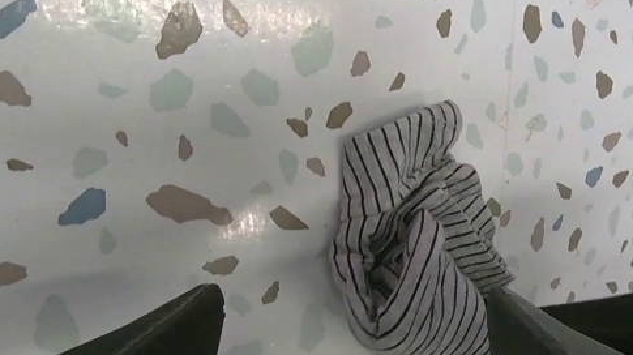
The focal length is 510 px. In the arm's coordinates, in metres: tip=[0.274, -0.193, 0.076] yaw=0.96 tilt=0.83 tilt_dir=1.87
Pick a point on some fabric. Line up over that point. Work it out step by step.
Fabric: at (415, 259)
Spot straight below the gripper: (265, 244)
Offset right in the picture ≈ 0.047 m
Offset up in the picture ≈ -0.004 m
Picture right, in the arm's axes = (cos(yaw), sin(yaw)) = (cos(0.96), sin(0.96)) = (0.574, 0.819)
Picture up, in the arm's axes = (-sin(yaw), cos(yaw)) = (-0.819, 0.574)
Move = offset right × picture right + offset up × picture up = 0.047 × (0.574, 0.819) + (-0.004) × (-0.819, 0.574) = (0.030, 0.036) m
Goal = tip + move = (0.274, -0.193) + (0.030, 0.036) = (0.304, -0.157) m
Length of the move = √(0.030² + 0.036²) = 0.047 m
Lined up to begin with (within 0.02 m)? 0.047 ≥ 0.02, so no
